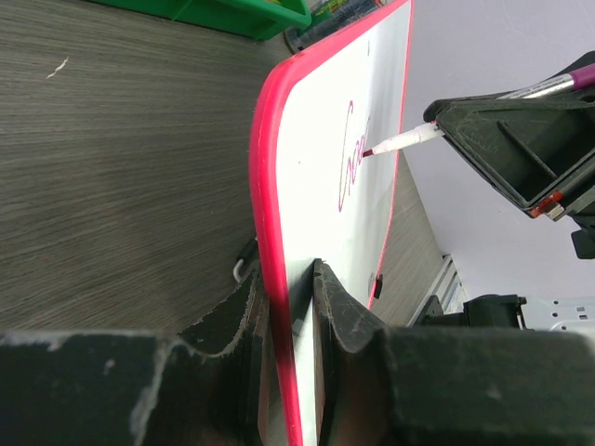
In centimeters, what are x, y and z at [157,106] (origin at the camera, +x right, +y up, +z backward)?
(-11.5, 9.7, -29.7)

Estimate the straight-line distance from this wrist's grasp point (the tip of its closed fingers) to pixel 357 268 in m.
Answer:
0.123

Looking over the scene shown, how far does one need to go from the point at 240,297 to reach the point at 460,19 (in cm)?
81.2

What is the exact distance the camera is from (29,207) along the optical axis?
0.671 feet

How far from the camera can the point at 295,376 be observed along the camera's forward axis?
13.6cm

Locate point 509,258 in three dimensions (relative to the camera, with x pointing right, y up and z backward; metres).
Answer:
(0.455, -0.073, -0.782)

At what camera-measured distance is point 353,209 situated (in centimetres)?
21.9

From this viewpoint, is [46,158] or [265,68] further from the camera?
[265,68]

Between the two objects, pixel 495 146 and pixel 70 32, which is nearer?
pixel 495 146

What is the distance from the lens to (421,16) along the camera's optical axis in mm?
741

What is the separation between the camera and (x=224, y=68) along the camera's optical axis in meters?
0.381

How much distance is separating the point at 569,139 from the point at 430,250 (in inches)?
22.44

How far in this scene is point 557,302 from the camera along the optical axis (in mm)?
480

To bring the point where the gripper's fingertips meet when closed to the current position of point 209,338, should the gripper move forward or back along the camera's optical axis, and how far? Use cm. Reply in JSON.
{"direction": "back", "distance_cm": 7.6}

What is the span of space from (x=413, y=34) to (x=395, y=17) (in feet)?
1.858

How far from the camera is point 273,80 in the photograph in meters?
0.090

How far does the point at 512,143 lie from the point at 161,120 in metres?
0.255

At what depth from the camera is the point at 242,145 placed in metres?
0.368

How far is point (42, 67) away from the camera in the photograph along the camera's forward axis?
9.15 inches

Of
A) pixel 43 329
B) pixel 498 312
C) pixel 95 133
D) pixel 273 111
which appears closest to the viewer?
pixel 273 111

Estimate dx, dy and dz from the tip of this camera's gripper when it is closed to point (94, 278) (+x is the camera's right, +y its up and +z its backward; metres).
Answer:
(-0.121, -0.014, -0.072)

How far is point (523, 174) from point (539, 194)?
0.61 inches

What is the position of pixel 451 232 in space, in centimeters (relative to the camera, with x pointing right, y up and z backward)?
(34.6, -1.8, -82.4)

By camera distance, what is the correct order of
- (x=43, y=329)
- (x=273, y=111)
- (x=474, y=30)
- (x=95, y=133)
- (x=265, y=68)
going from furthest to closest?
(x=474, y=30) > (x=265, y=68) > (x=95, y=133) > (x=43, y=329) > (x=273, y=111)

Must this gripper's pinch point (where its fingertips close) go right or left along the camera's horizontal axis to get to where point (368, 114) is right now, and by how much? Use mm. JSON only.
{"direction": "right", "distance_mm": 46}

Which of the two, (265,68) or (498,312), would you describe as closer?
(265,68)

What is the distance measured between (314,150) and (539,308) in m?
0.500
